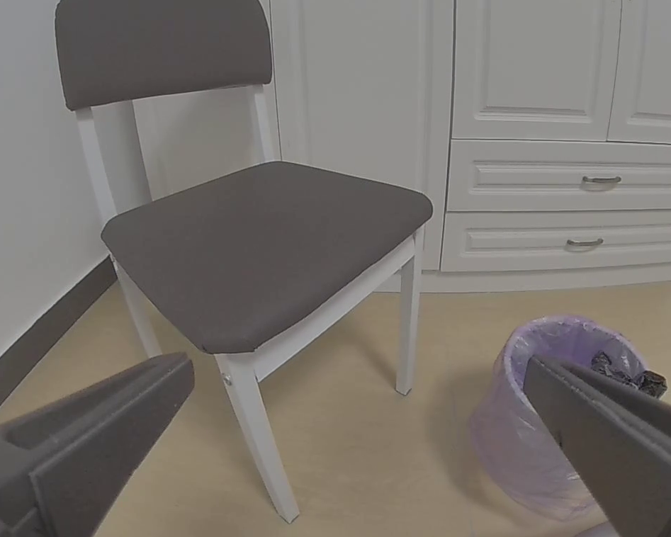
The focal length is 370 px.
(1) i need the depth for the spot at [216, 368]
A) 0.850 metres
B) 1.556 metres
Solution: A)
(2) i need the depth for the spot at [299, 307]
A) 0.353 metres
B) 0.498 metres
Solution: A)
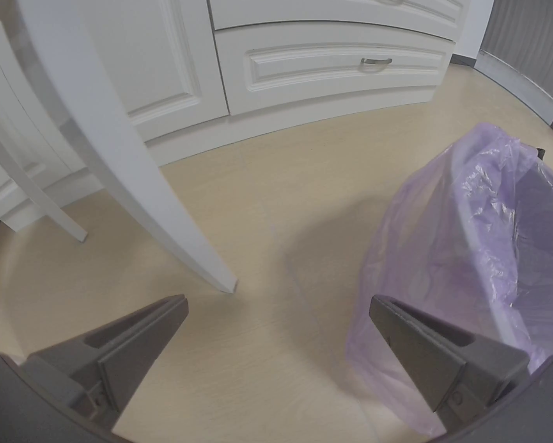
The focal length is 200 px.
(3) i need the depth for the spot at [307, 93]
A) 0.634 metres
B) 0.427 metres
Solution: B)
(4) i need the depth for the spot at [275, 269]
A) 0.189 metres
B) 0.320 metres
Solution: B)
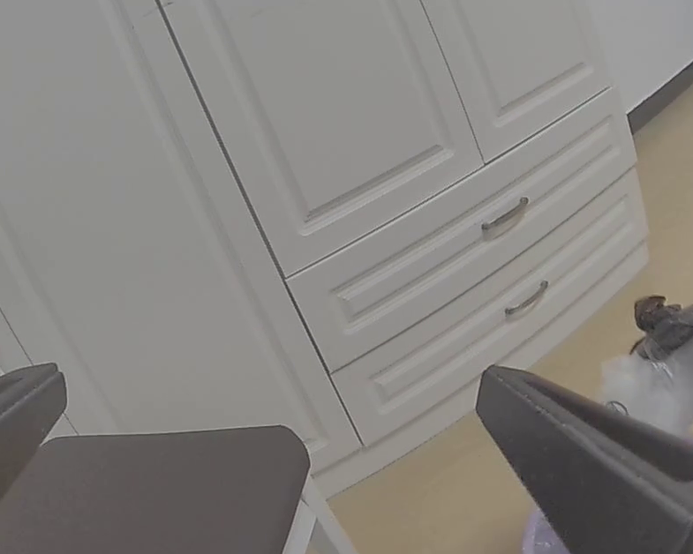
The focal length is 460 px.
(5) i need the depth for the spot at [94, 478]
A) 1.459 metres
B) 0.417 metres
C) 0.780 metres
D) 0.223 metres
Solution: B)
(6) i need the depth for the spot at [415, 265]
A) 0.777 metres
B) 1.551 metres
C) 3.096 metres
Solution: A)
